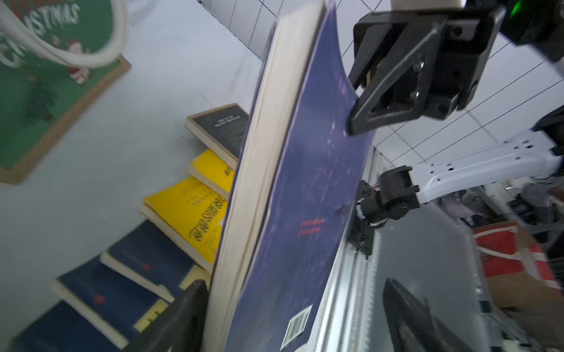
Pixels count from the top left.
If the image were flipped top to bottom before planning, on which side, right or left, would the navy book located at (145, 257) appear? left
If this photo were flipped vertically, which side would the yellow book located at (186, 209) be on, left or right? left
